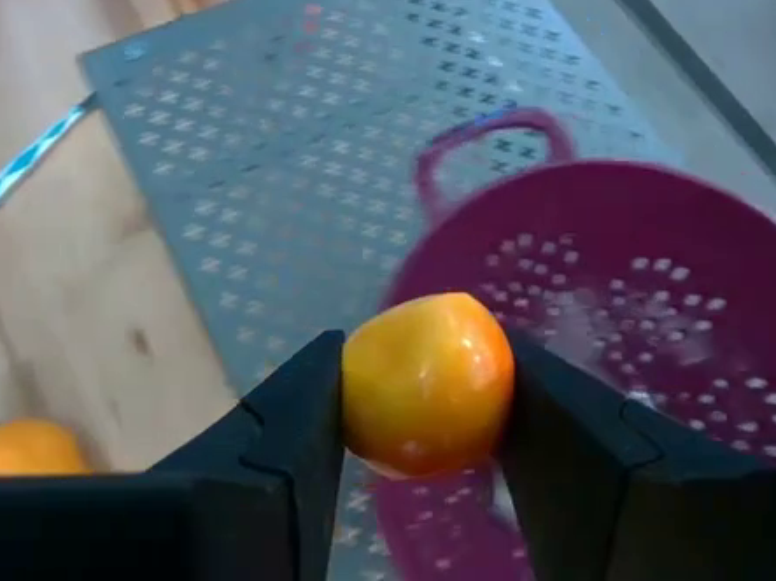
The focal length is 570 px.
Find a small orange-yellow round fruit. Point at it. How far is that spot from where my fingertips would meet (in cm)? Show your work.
Where the fingertips would meet: pixel (430, 361), depth ≈ 10.9 cm
Small orange-yellow round fruit: pixel (430, 354), depth ≈ 8.7 cm
Ahead = object depth - fingertip depth = 8.7 - 10.9 = -2.2 cm
Right of the fingertips ≈ -0.2 cm
Down from the fingertips ≈ -0.5 cm
Distance = sqrt(ahead^2 + right^2 + down^2) = sqrt((-2.2)^2 + (-0.2)^2 + (-0.5)^2) = 2.3 cm
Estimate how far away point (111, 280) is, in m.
0.357
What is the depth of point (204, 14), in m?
0.267
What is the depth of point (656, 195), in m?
0.178
